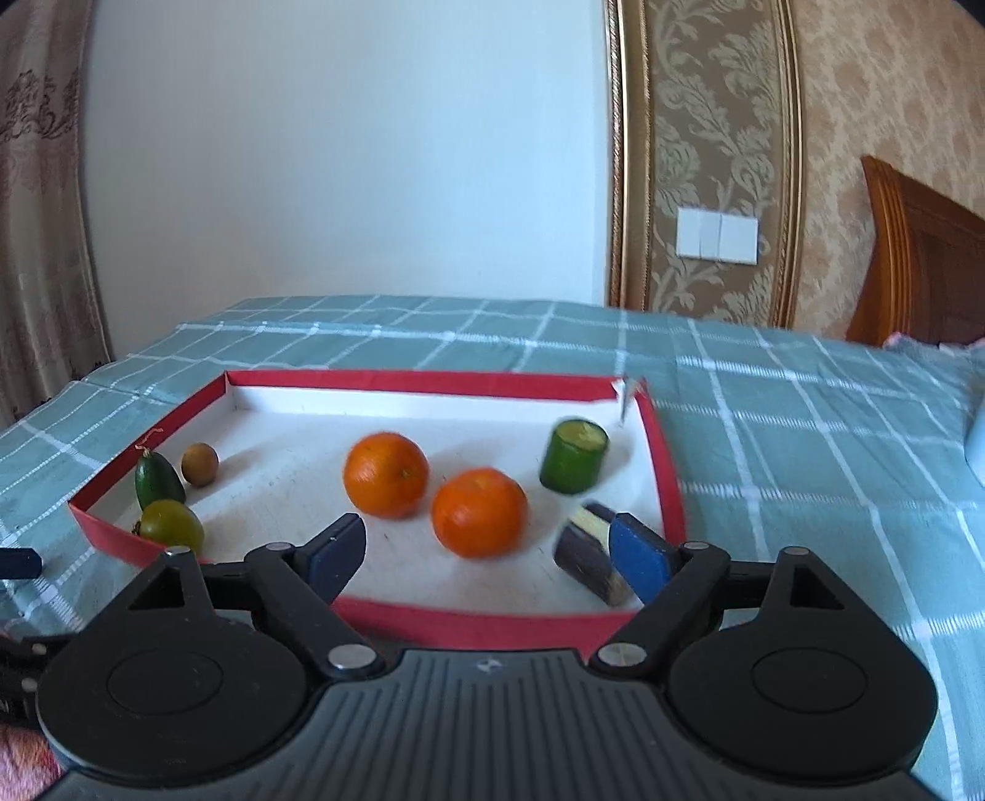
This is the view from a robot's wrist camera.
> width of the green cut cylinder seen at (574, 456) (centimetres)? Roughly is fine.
3 centimetres
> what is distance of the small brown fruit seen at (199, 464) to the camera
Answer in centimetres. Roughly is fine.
24 centimetres
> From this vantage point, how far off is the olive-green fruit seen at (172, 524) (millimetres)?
180 millimetres
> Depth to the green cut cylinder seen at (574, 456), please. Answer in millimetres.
236 millimetres
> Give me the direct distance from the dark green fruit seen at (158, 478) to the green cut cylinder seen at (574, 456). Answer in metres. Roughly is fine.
0.24 metres
